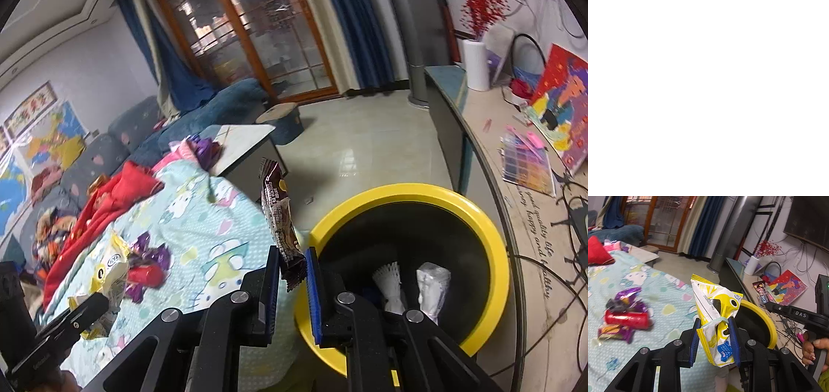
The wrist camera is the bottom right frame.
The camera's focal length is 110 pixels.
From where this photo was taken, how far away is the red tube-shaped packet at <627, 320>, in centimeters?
The red tube-shaped packet at <627, 320> sits about 16.4 centimeters away.
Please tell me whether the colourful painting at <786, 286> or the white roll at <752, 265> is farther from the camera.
Looks like the white roll.
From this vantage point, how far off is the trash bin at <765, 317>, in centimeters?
It's about 44.7 centimeters away.
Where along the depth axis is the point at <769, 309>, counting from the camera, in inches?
That's 8.7 inches.
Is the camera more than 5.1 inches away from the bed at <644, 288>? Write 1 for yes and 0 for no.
1
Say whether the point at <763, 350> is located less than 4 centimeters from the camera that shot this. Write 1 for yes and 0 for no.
0
